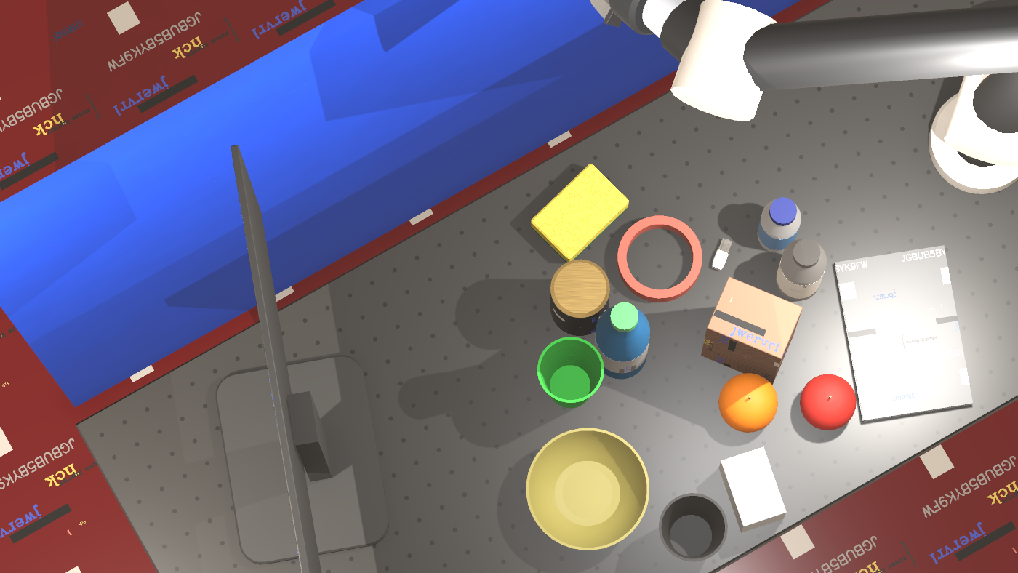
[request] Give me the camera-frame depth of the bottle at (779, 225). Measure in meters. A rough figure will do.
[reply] 4.4 m
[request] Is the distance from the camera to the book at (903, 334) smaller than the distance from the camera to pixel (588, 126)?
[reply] yes
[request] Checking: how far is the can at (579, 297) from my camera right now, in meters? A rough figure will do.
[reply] 4.3 m
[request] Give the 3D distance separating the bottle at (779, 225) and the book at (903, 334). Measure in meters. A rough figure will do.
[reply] 0.2 m
